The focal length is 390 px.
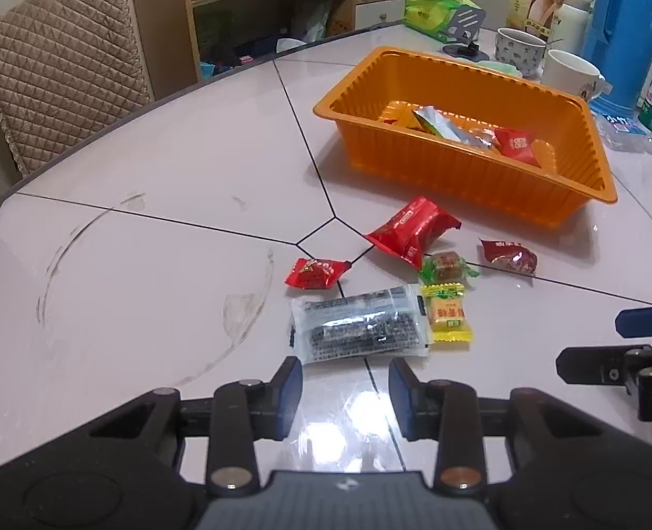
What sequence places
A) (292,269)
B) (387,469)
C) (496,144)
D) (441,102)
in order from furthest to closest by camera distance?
(441,102)
(496,144)
(292,269)
(387,469)

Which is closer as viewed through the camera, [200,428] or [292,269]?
[200,428]

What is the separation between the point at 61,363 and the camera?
24.4cm

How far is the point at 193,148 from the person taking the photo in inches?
16.15

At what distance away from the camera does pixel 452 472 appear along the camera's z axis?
0.198ft

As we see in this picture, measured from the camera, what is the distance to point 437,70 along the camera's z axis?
42.6 centimetres

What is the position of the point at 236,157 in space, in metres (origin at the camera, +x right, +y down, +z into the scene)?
(-0.095, -0.113, 0.394)

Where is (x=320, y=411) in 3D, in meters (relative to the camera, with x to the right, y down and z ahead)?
(-0.004, 0.090, 0.228)

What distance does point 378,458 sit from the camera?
20.8cm

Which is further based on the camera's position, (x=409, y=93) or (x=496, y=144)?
(x=409, y=93)

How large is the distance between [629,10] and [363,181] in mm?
513

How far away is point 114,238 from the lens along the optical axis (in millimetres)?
324

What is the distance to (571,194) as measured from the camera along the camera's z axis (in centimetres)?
27.9

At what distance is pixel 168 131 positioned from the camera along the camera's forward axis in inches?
17.26

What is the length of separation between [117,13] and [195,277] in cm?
93.4

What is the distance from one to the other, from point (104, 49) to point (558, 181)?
107.1 cm

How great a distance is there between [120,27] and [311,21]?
2.223 feet

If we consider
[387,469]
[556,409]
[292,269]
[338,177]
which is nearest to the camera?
[556,409]

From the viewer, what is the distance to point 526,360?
0.244 m

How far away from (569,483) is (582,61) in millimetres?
625

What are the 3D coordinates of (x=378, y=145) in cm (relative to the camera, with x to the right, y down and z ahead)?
(4.6, -10.7, 33.8)

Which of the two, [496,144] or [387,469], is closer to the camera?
[387,469]
